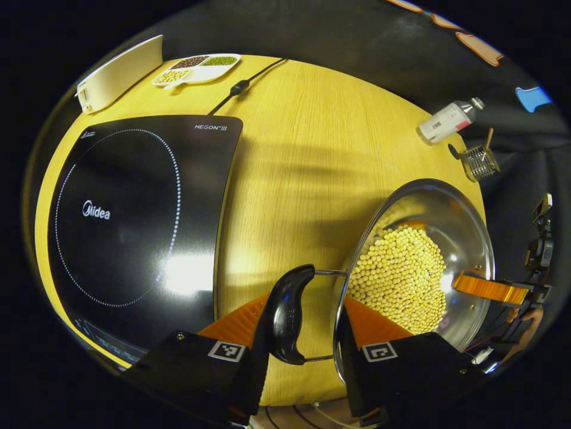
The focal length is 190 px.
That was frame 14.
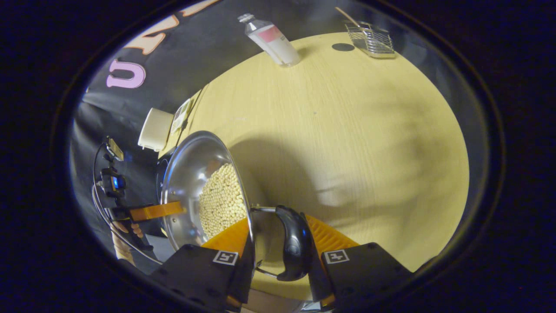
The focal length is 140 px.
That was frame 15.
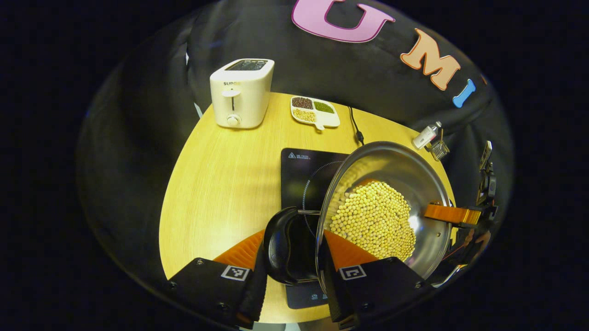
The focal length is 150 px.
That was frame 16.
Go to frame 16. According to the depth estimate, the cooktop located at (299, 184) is 23.2 cm from the camera.
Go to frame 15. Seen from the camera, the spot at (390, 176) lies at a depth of 13.2 cm.
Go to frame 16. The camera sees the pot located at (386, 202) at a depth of 21.0 cm.
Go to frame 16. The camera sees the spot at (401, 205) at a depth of 21.7 cm.
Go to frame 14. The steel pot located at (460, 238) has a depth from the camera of 18.4 cm.
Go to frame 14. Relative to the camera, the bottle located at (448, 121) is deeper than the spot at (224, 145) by 4.9 cm.
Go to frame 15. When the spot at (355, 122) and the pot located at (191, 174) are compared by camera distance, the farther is the pot located at (191, 174).
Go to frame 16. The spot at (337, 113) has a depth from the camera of 42.1 cm.
